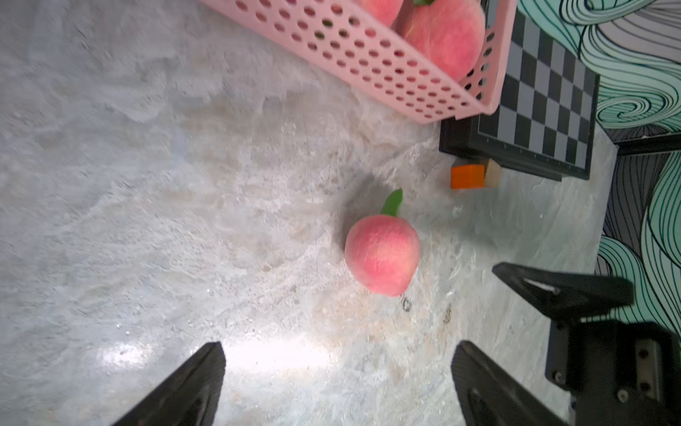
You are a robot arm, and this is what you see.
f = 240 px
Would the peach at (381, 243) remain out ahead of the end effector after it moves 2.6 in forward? Yes.
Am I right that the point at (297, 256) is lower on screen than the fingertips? No.
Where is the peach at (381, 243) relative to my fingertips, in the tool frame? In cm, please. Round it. In the gripper's own frame, the offset from the fingertips to the peach at (381, 243) is 4 cm to the right, 3 cm down and 13 cm forward.
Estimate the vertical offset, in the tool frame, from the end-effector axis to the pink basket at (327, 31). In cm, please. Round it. In gripper coordinates, the vertical correction needed to align with the pink basket at (327, 31) is 13 cm up.
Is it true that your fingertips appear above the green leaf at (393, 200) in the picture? No.
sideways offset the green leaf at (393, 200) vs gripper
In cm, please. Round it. For the green leaf at (393, 200): 7 cm to the right.
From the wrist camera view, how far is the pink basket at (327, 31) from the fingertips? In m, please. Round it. Estimated at 0.21 m.
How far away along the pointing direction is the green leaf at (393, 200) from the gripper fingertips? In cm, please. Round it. Approximately 20 cm.
